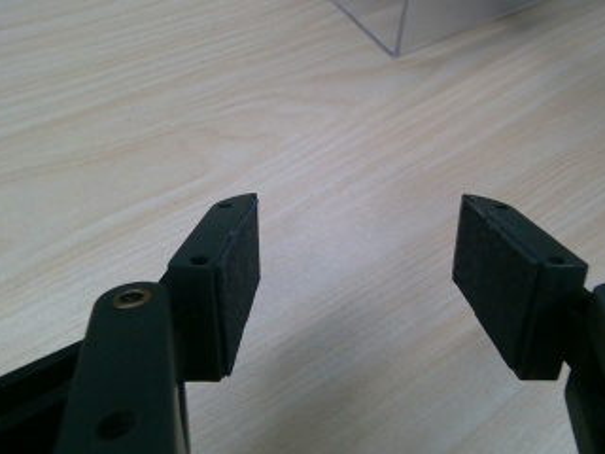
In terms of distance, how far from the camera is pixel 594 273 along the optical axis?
0.14m

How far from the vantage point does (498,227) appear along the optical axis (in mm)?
86

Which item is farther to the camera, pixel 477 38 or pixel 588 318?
pixel 477 38

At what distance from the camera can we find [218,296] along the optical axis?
77 millimetres

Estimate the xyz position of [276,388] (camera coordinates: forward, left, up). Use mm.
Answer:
(122, 7, -48)

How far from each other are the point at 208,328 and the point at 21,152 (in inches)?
5.62

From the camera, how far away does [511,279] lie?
79mm

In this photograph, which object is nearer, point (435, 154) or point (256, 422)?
point (256, 422)

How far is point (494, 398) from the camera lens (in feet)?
0.39

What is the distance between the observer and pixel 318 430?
0.12 m

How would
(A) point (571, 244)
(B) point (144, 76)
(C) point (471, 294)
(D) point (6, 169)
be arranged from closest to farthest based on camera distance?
(C) point (471, 294)
(A) point (571, 244)
(D) point (6, 169)
(B) point (144, 76)

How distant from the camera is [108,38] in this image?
212mm

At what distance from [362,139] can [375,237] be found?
49 millimetres

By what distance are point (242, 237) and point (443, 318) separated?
77mm

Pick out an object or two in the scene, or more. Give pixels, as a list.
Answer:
- clear plastic stand (424, 19)

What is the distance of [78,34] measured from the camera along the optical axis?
0.700 feet

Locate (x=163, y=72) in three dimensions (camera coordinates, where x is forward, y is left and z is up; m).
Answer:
(0.198, 0.065, 0.073)

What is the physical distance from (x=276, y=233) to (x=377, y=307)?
44 mm
